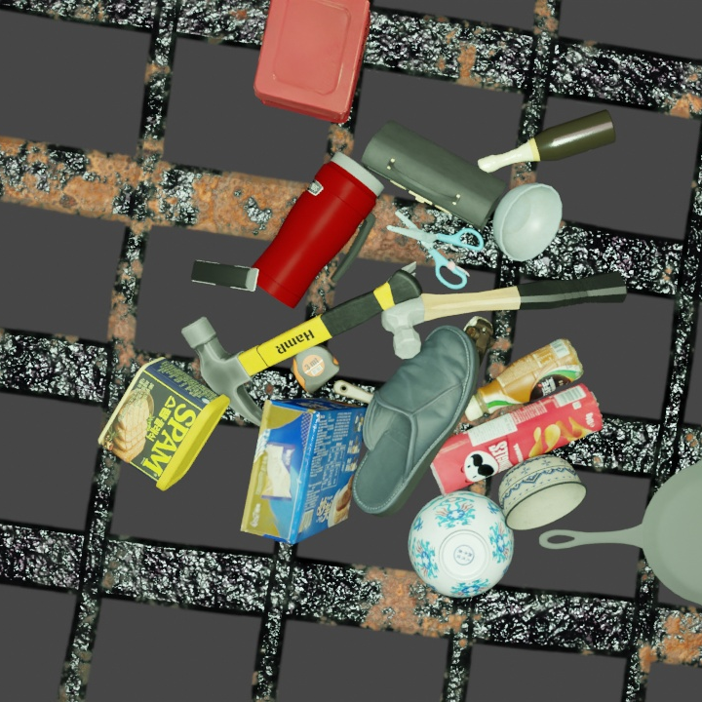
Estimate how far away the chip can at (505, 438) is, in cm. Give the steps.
Edges: (431, 473), (597, 403)
Physical span across the line of sight ≈ 23.8 cm
Span in the image = √((597 - 431)² + (473 - 403)²) = 180 px
Focal length ≈ 890 px
Distance from the camera = focal length × physical span / span in the image = 890 × 23.8 / 180 = 117.7 cm
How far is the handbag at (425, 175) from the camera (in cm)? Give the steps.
Edges: (369, 140), (495, 207)
Physical span across the line of sight ≈ 17.6 cm
Span in the image = √((495 - 369)² + (207 - 140)²) = 143 px
Distance from the camera = focal length × physical span / span in the image = 890 × 17.6 / 143 = 109.5 cm
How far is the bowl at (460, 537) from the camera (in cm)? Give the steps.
Edges: (460, 490), (460, 598)
Physical span across the line of sight ≈ 14.2 cm
Span in the image = 598 - 490 = 108 px
Distance from the camera = focal length × physical span / span in the image = 890 × 14.2 / 108 = 117.0 cm
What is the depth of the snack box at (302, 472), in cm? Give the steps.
Edges: (318, 399), (290, 544)
Physical span across the line of sight ≈ 18.2 cm
Span in the image = √((318 - 290)² + (544 - 399)²) = 148 px
Distance from the camera = focal length × physical span / span in the image = 890 × 18.2 / 148 = 109.4 cm
